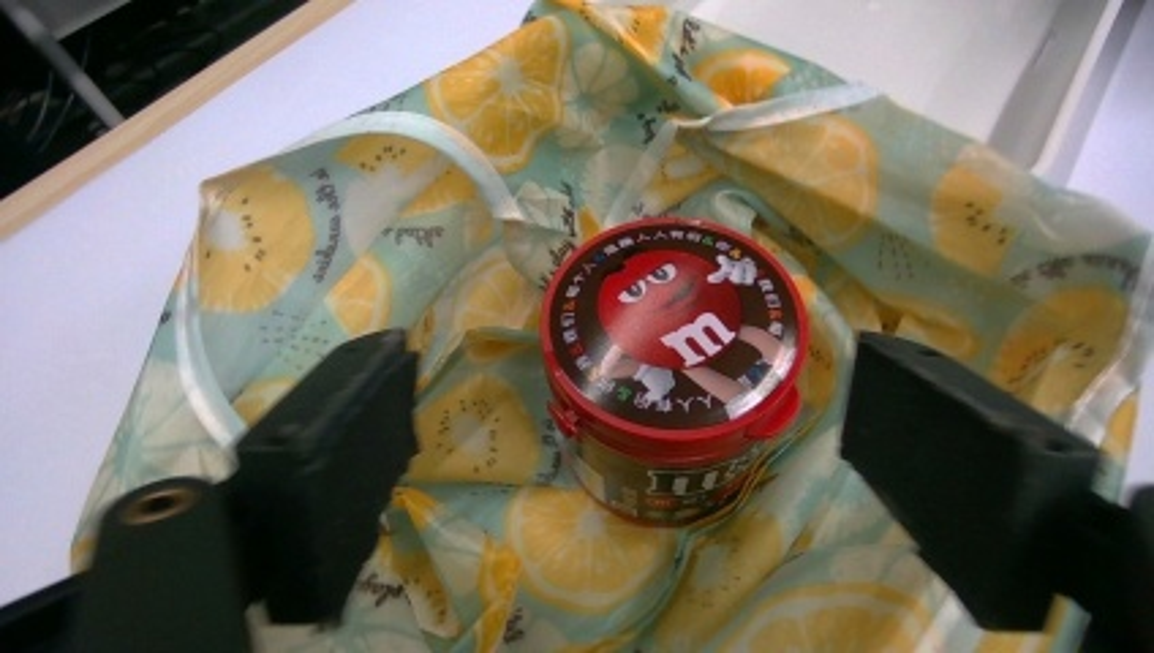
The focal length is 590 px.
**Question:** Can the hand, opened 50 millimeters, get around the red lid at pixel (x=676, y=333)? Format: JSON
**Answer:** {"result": false}

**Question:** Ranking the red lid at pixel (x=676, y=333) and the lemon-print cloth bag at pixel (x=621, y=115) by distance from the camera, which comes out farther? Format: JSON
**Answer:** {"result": "lemon-print cloth bag"}

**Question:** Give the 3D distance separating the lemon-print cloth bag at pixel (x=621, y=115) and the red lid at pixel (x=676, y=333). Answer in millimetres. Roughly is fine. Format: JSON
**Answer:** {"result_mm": 107}

